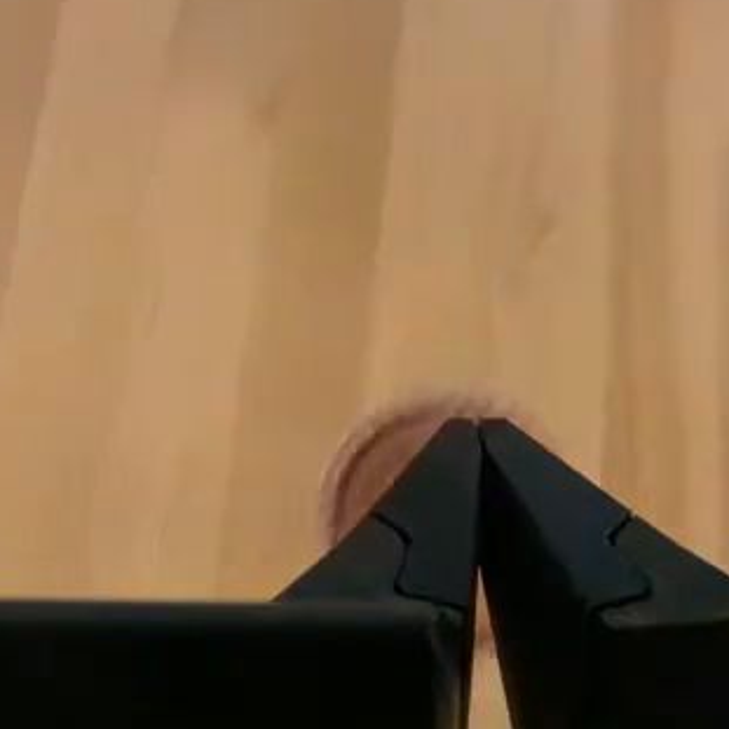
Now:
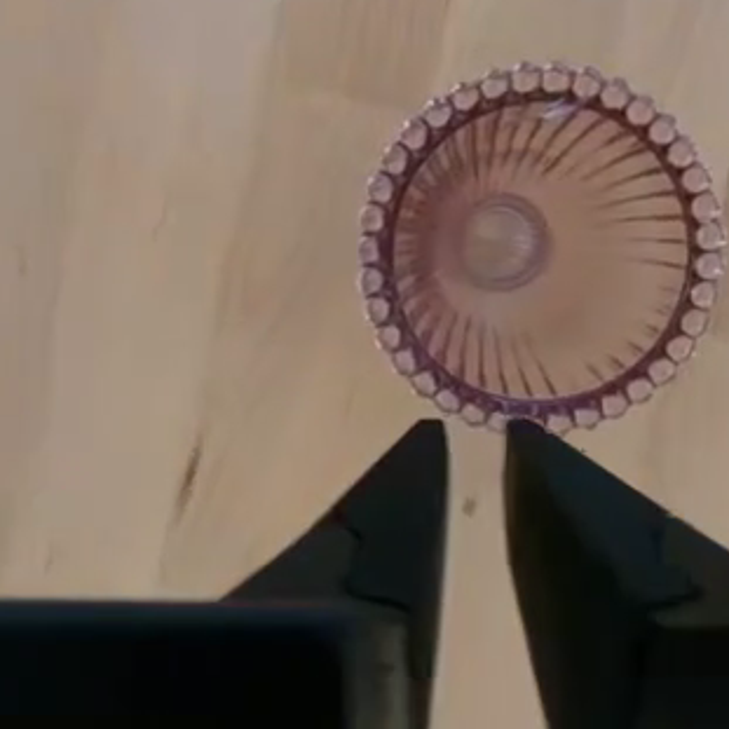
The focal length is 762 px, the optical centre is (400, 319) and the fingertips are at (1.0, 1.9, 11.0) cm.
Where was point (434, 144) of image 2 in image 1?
[366, 451]
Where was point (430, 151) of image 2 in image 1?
[363, 456]
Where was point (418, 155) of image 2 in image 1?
[356, 458]
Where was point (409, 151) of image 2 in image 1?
[351, 453]
